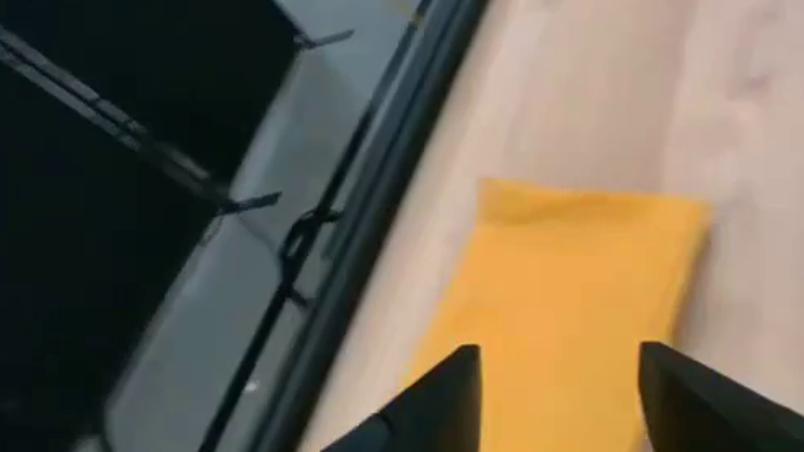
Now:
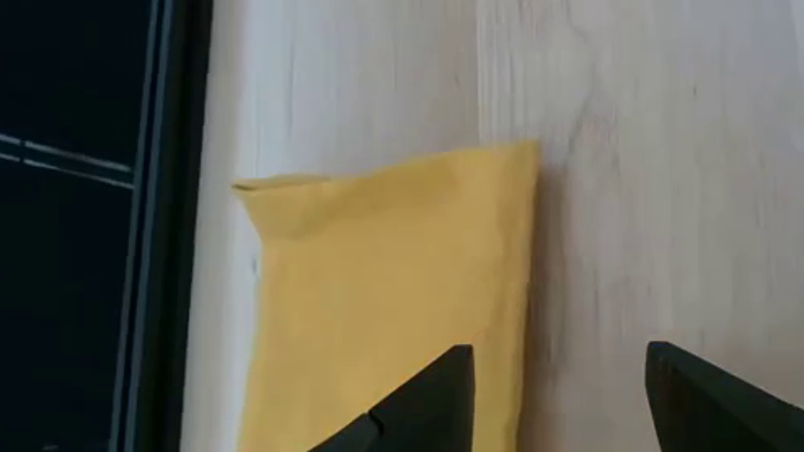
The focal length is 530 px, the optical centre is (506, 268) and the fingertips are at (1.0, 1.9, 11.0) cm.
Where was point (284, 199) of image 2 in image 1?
[514, 195]
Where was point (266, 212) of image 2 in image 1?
[494, 202]
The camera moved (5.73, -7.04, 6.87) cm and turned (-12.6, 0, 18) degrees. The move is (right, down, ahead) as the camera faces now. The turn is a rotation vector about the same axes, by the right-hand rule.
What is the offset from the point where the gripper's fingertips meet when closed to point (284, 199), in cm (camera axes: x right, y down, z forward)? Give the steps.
Match in image 1: (514, 195)
Lens distortion: small
Without the rotation = (514, 195) rotated by (12.6, 0, -18) degrees = (471, 74)
Parallax in x = 471 - 284 = 187 px
Pixels from centre = 471 - 506 = -35 px
Depth = (focal length * move right - pixels from centre * move ahead) / parallax = (530 * 5.73 - (-35) * 6.87) / 187 = (3036.9 - (-240.45)) / 187 = 3277.35 / 187 = 17.5 cm
Right of the camera = (x - centre x) * depth / focal length = (284 - 506) * 17.5 / 530 = -7.3 cm
Down from the camera = (y - centre y) * depth / focal length = (199 - 268) * 17.5 / 530 = -2.3 cm
Offset = (right, down, depth) - fingertips = (-7.3, -2.3, 17.5) - (1.0, 1.9, 11.0) = (-8.3, -4.2, 6.5) cm
Between the fingers? no
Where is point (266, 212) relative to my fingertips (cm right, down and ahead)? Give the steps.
Match in image 1: (494, 202)
Lens distortion: small
Without the rotation = (494, 202) rotated by (12.6, 0, -18) degrees = (454, 88)
Parallax in x = 454 - 266 = 188 px
Pixels from centre = 454 - 506 = -52 px
Depth = (focal length * move right - pixels from centre * move ahead) / parallax = (530 * 5.73 - (-52) * 6.87) / 188 = (3036.9 - (-357.24)) / 188 = 3394.14 / 188 = 18.1 cm
Right of the camera = (x - centre x) * depth / focal length = (266 - 506) * 18.1 / 530 = -8.2 cm
Down from the camera = (y - centre y) * depth / focal length = (212 - 268) * 18.1 / 530 = -1.9 cm
Offset = (right, down, depth) - fingertips = (-8.2, -1.9, 18.1) - (1.0, 1.9, 11.0) = (-9.2, -3.8, 7.1) cm
Between the fingers? no
